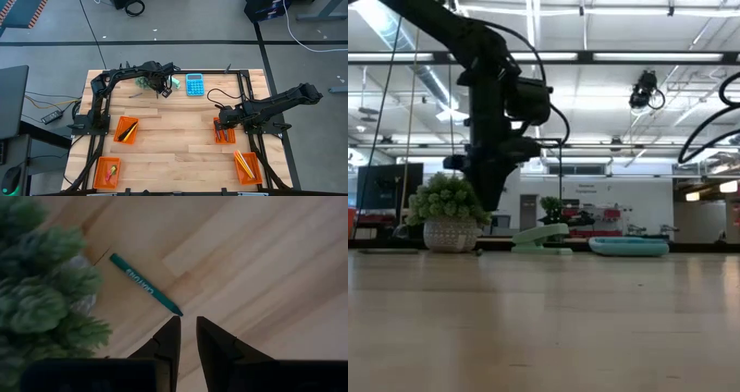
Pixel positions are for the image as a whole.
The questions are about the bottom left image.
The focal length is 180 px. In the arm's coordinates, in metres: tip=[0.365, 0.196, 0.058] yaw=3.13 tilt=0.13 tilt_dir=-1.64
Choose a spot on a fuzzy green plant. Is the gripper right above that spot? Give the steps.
Fuzzy green plant: at (37, 299)
Going straight down, the gripper lands at: (185, 299)
Gap right in the image ≈ -0.065 m
Gap up in the image ≈ 0.026 m
Image right, in the arm's axes = (cos(yaw), sin(yaw)) = (cos(3.13), sin(3.13)) = (-1.000, 0.012)
Image up, in the arm's axes = (-sin(yaw), cos(yaw)) = (-0.012, -1.000)
Move = gap right × image right + gap up × image up = -0.065 × (-1.000, 0.012) + 0.026 × (-0.012, -1.000) = (0.065, -0.027) m
Target = tip + move = (0.365, 0.196) + (0.065, -0.027) = (0.430, 0.169) m
Distance to move = √(0.065² + (-0.027)²) = 0.070 m
Lined up (within 0.02 m)? 0.070 ≥ 0.02, so no
